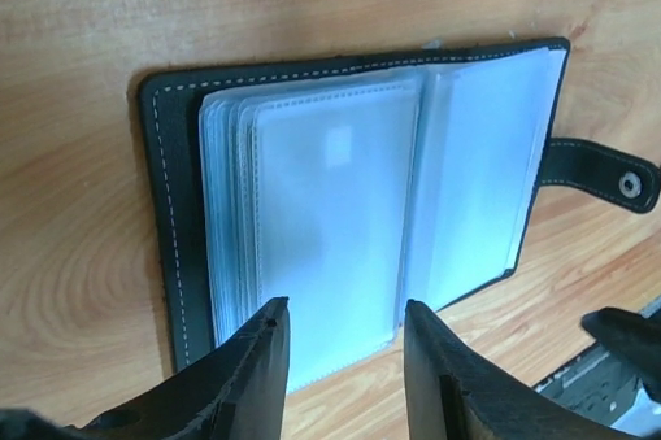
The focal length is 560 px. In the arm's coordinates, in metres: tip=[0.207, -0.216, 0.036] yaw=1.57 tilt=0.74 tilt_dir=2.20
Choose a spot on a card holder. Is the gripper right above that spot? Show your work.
Card holder: at (448, 218)
Spot straight below the gripper: (305, 276)
Offset right in the picture: about 0.060 m
Offset up in the picture: about 0.001 m
Picture right, in the arm's axes = (cos(yaw), sin(yaw)) = (cos(1.57), sin(1.57)) = (0.001, 1.000)
Picture up, in the arm's axes = (-sin(yaw), cos(yaw)) = (-1.000, 0.001)
Move = offset right * picture right + offset up * picture up = 0.060 * (0.001, 1.000) + 0.001 * (-1.000, 0.001) = (-0.001, 0.060) m
New position = tip + move = (0.207, -0.216) + (-0.001, 0.060) = (0.206, -0.156) m
Length of the move = sqrt((-0.001)^2 + 0.060^2) = 0.060 m
Lined up (within 0.02 m)? 0.060 >= 0.02, so no
